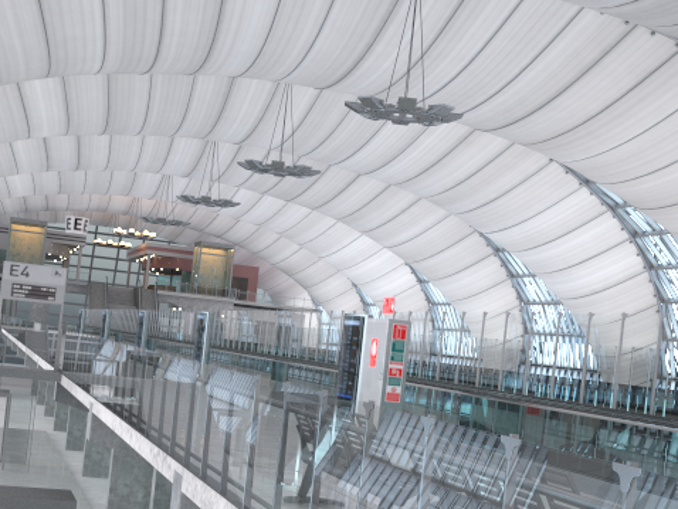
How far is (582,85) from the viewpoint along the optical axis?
48.6m

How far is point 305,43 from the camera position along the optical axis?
47218 mm

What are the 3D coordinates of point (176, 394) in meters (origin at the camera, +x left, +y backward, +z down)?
(1.73, -13.37, 1.50)

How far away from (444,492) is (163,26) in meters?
41.1

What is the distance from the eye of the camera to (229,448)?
34.3 ft

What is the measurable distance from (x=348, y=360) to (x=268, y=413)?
33.7ft

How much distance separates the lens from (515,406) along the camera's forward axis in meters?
16.3

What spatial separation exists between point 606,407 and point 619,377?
0.50 meters

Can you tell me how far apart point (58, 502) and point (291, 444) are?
16.1 m

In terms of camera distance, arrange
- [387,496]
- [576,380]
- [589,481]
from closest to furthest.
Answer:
[589,481], [387,496], [576,380]

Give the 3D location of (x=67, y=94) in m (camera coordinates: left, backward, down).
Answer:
(13.13, -61.52, -7.71)

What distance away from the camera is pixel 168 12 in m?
44.4

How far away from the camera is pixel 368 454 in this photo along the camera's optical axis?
6867mm

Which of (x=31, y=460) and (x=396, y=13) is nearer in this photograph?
(x=396, y=13)

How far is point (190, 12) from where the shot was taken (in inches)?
1757

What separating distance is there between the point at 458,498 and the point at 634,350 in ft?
37.8

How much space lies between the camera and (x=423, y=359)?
2427 centimetres

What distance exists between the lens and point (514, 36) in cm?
4649

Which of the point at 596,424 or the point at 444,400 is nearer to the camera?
the point at 596,424

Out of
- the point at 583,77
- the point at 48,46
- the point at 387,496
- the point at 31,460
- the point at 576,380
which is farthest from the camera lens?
the point at 31,460

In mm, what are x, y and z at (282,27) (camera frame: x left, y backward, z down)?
(2021, -46081, -8173)

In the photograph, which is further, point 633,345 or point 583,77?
point 583,77

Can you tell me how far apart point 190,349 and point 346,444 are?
34.2 m
